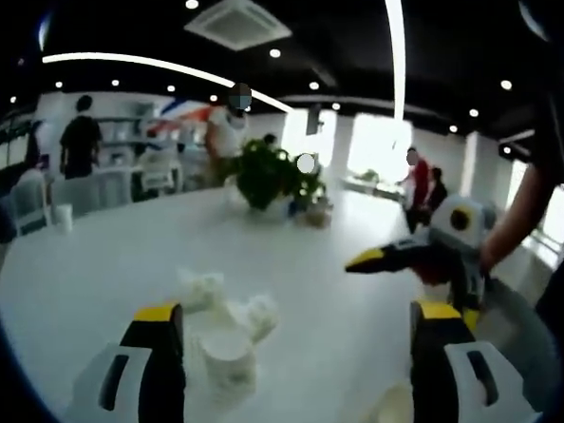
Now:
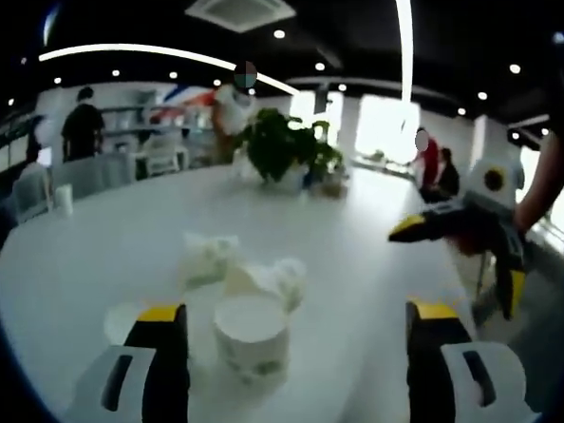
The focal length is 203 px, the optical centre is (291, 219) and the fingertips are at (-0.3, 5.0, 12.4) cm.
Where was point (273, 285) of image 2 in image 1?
[246, 319]
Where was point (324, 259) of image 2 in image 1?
[299, 290]
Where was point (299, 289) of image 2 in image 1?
[270, 320]
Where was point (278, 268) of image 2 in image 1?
[252, 304]
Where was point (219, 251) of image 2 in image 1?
[206, 286]
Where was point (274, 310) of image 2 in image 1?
[243, 341]
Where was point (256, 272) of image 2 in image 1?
[234, 308]
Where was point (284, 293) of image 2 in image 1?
[255, 325]
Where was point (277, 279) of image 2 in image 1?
[250, 314]
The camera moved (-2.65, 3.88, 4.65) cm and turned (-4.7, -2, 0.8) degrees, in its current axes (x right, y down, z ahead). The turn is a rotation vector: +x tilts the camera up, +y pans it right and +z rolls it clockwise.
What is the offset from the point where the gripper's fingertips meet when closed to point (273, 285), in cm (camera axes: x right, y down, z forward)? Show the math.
Same point in image 1: (246, 319)
Lens distortion: too large to triangulate
Depth by eye ≈ 19.4 cm
Right of the camera ≈ -1.7 cm
Down from the camera ≈ 6.6 cm
From the fingertips = (right, down, depth) − fingertips = (-1.7, 6.6, 19.4) − (-0.3, 5.0, 12.4) = (-1.4, 1.6, 7.0) cm
Between the fingers? no
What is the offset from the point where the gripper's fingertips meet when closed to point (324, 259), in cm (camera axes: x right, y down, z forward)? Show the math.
Same point in image 1: (299, 290)
Lens distortion: small
Corrected for the turn = (299, 290) rotated by (4.7, 2, -0.8) degrees = (307, 272)
Parallax in x = 307 − 324 = -17 px
Pixels from centre = 307 − 291 = 16 px
Depth = (focal length × move right − pixels from centre × move ahead) ÷ parallax = (203 × (-2.65) − 16 × 4.65) ÷ (-17) = (-537.95 − 74.4) ÷ (-17) = -612.35 ÷ (-17) = 36.0 cm
Right of the camera ≈ 6.0 cm
Down from the camera ≈ 7.2 cm
From the fingertips = (right, down, depth) − fingertips = (6.0, 7.2, 36.0) − (-0.3, 5.0, 12.4) = (6.3, 2.2, 23.6) cm
Between the fingers? no
